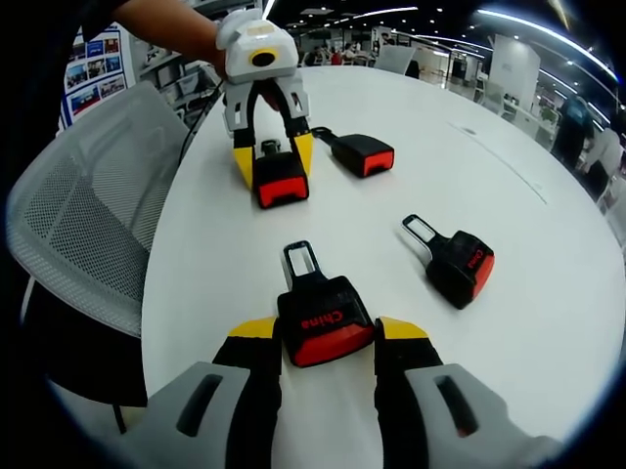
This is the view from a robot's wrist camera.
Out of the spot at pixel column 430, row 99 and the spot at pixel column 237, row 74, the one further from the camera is the spot at pixel column 430, row 99.
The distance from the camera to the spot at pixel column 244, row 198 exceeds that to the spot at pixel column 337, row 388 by 12 cm.
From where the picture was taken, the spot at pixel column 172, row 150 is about 34 cm away.
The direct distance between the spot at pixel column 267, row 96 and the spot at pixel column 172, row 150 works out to 27 cm.
